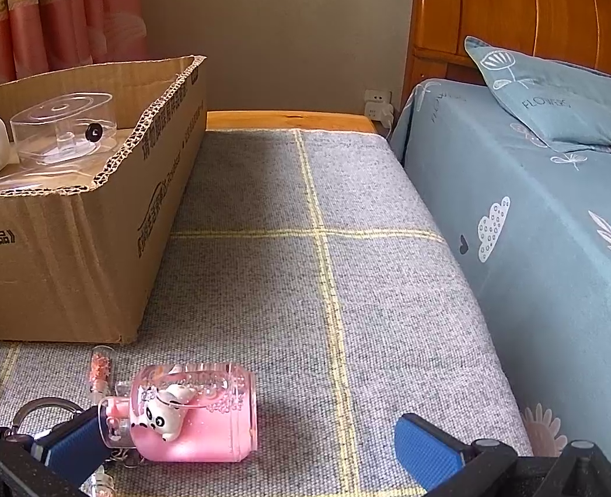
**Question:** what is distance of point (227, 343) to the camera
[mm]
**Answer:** Approx. 180 mm.

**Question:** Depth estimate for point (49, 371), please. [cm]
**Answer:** Approx. 15.7 cm.

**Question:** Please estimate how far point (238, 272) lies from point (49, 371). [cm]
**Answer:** Approx. 10.4 cm.

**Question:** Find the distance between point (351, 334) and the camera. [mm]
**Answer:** Approx. 189 mm.

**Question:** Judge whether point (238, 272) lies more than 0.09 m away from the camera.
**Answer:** Yes.

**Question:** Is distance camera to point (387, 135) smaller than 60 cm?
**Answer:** No.

